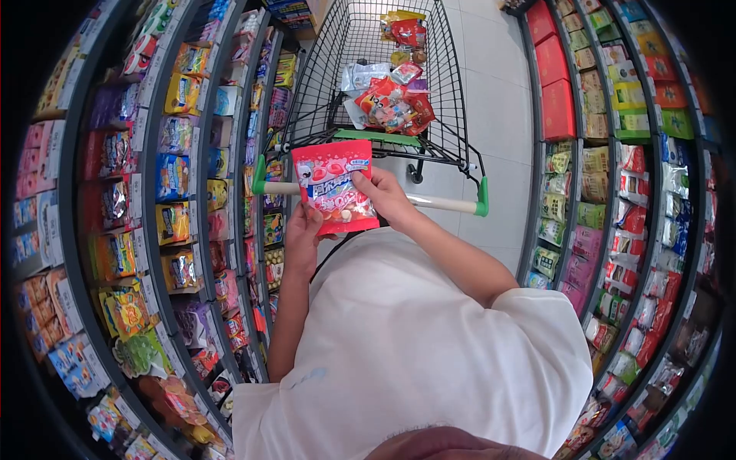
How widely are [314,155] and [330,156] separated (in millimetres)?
24

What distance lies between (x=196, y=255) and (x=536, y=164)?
1.780 metres

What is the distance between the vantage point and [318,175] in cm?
33.5

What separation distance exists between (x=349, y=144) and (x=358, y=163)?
32mm

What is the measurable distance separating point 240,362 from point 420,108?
4.437 ft

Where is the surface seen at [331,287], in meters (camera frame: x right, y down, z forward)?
(-0.062, 0.076, 0.355)

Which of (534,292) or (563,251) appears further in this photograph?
(563,251)

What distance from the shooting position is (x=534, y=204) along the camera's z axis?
4.044ft

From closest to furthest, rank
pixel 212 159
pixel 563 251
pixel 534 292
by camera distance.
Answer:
pixel 534 292 < pixel 212 159 < pixel 563 251

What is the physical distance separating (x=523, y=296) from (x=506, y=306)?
0.130 ft

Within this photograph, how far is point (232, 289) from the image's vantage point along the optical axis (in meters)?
0.812

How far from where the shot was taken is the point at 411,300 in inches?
11.43

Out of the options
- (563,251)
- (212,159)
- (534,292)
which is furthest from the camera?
(563,251)

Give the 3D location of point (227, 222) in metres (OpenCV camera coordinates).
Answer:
(-0.543, -0.058, 0.767)

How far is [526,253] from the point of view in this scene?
131.0 centimetres

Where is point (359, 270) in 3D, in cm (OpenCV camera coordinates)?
(-2.0, 5.0, 36.4)

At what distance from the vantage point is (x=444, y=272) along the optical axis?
1.201 feet

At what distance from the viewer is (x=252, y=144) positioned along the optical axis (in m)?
0.867

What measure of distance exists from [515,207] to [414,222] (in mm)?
1276

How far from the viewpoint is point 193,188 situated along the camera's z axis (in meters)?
0.527

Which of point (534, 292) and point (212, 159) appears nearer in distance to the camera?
point (534, 292)

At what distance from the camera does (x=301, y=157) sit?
1.077 ft
